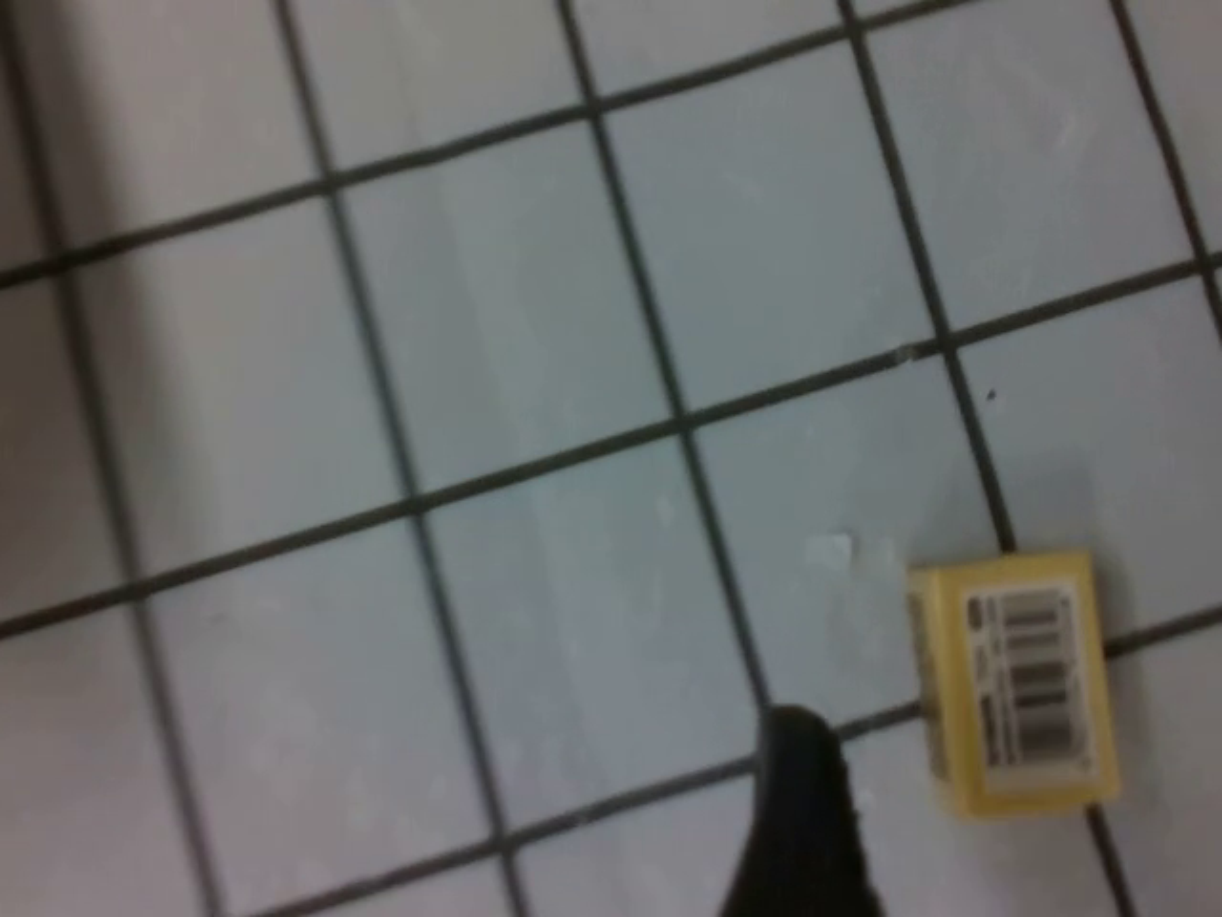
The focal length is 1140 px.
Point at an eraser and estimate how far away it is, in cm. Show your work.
Position in the image: (1012, 677)
Opposite edges: (997, 558), (1029, 812)
Size in pixels = √((1029 − 997)² + (812 − 558)²) = 256 px
Physical size ≈ 3.6 cm
Distance = focal length × physical size / size in pixels = 1140 × 3.6 / 256 = 16.0 cm
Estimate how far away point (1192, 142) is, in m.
0.18
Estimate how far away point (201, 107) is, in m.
0.17
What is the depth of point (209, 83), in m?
0.17
